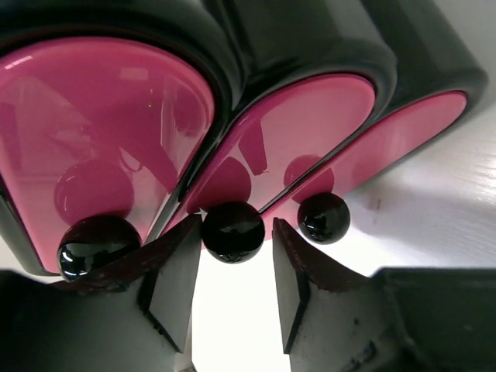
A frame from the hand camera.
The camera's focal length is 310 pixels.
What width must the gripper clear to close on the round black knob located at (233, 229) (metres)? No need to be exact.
0.03 m.
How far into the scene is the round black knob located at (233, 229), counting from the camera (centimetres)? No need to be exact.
13 cm.
